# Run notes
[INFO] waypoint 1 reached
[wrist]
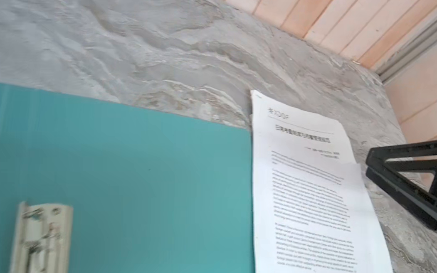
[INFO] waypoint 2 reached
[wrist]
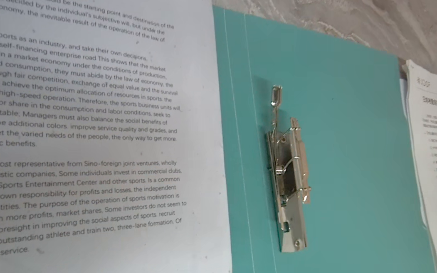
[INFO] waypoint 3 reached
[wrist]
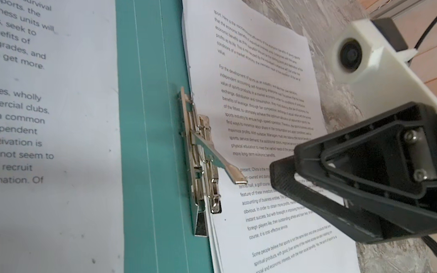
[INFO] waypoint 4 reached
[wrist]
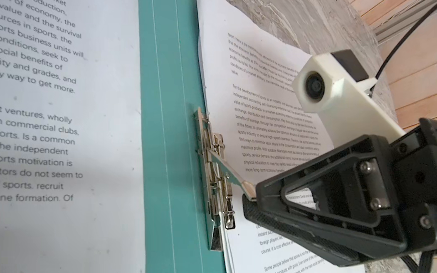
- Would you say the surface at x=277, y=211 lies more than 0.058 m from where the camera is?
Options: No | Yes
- Yes
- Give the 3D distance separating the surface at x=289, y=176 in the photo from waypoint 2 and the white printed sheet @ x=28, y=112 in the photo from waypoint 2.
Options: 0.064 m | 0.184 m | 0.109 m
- 0.184 m
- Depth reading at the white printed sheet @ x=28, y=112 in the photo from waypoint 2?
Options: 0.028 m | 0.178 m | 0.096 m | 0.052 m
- 0.178 m
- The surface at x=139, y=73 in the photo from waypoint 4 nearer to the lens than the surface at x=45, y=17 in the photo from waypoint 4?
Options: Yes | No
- No
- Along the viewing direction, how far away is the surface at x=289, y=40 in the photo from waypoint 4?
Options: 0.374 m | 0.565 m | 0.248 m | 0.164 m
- 0.374 m
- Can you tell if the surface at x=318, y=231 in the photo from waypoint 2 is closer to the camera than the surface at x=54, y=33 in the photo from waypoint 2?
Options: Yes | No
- No
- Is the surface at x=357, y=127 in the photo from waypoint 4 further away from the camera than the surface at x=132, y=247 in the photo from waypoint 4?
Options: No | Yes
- Yes
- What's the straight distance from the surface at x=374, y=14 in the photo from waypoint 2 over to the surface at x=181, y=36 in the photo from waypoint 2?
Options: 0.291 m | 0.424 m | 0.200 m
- 0.291 m
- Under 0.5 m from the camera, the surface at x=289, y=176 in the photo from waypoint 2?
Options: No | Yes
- Yes
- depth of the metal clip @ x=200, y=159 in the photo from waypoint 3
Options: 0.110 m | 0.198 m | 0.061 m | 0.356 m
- 0.198 m
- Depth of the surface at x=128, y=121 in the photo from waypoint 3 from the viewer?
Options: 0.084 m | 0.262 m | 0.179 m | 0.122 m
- 0.179 m
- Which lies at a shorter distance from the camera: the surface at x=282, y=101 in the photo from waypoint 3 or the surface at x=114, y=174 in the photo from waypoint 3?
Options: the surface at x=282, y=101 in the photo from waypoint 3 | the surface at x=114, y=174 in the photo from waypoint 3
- the surface at x=114, y=174 in the photo from waypoint 3
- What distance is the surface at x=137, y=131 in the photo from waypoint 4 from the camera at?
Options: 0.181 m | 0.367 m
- 0.181 m
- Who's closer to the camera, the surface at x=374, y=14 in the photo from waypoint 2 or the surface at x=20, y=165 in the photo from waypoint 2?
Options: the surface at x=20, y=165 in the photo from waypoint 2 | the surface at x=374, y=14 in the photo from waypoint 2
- the surface at x=20, y=165 in the photo from waypoint 2
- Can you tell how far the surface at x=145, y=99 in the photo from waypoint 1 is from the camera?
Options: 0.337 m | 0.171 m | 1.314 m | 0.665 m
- 0.337 m
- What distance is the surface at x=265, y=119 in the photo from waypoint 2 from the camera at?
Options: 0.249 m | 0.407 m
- 0.249 m
